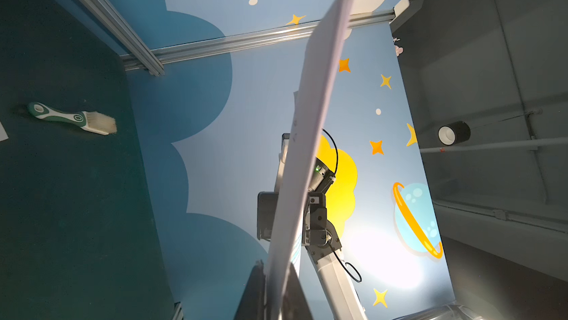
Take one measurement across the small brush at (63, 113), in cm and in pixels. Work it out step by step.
True span ~ 16.2 cm
Opposite edges: (27, 105), (116, 127)
Apparent span = sqrt((116 - 27)**2 + (127 - 105)**2) = 92 px
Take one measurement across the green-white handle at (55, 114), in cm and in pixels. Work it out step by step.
True span ~ 9.1 cm
Opposite edges: (27, 108), (86, 121)
Apparent span = sqrt((86 - 27)**2 + (121 - 108)**2) = 60 px
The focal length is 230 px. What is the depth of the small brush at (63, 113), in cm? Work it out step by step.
Depth = focal length * true span / apparent span = 230 * 16.2 / 92 = 40.5 cm
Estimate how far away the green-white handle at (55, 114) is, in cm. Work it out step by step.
Depth = focal length * true span / apparent span = 230 * 9.1 / 60 = 34.9 cm
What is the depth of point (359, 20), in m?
0.794
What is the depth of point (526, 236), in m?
1.967
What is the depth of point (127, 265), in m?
0.474
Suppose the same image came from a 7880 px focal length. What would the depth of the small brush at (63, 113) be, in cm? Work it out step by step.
Depth = focal length * true span / apparent span = 7880 * 16.2 / 92 = 1387.6 cm
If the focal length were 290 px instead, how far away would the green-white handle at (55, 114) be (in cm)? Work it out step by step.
Depth = focal length * true span / apparent span = 290 * 9.1 / 60 = 44.0 cm
